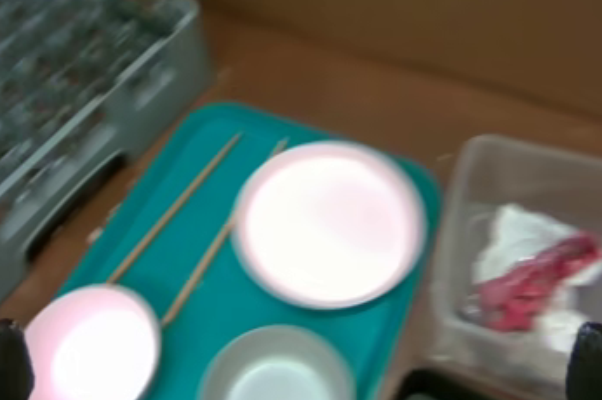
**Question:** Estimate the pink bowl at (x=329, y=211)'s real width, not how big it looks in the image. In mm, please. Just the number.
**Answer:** 185

